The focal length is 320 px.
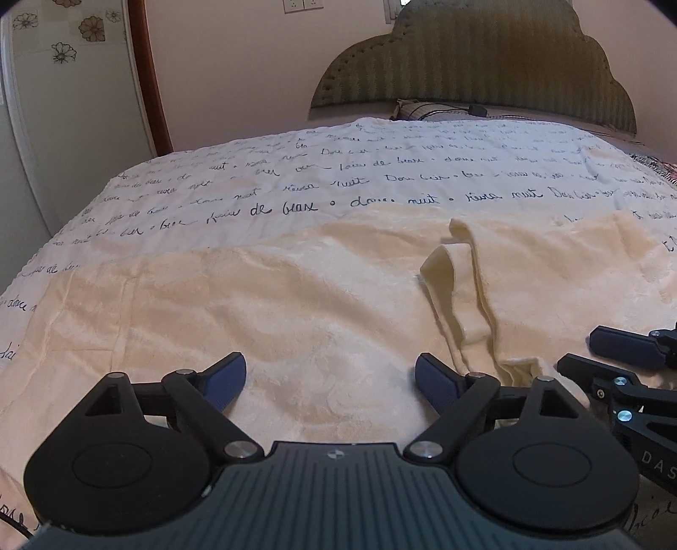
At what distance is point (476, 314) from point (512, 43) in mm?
1641

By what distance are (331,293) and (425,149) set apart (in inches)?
14.83

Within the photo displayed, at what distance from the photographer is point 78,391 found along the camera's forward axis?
0.447ft

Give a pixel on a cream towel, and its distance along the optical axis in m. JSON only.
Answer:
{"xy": [296, 305], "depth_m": 0.179}

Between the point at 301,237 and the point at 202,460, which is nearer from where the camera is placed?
the point at 202,460

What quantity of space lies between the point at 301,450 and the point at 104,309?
0.646 feet

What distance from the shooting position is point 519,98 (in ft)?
3.92

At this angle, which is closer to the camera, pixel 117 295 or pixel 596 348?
pixel 596 348

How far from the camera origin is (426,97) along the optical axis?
122.6 cm

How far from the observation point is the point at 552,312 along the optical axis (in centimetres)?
17.5

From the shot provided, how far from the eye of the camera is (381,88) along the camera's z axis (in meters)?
1.21

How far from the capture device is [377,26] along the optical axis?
104.9 centimetres

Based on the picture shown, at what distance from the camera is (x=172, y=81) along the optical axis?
1123mm

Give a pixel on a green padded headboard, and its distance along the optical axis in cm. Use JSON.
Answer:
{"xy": [466, 64], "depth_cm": 111.0}

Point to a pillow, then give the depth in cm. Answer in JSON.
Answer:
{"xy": [423, 110], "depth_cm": 104.4}

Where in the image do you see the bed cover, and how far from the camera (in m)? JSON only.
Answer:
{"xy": [381, 178], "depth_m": 0.368}

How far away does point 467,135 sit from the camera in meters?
0.53

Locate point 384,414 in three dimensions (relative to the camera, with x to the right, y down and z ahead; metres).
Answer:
(0.024, 0.062, 0.141)

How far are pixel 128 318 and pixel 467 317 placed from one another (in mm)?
211

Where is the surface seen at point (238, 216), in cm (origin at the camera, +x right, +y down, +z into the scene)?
(-10.0, -7.0, 31.3)

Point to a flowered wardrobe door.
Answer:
[42,127]

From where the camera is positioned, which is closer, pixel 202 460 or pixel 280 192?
pixel 202 460
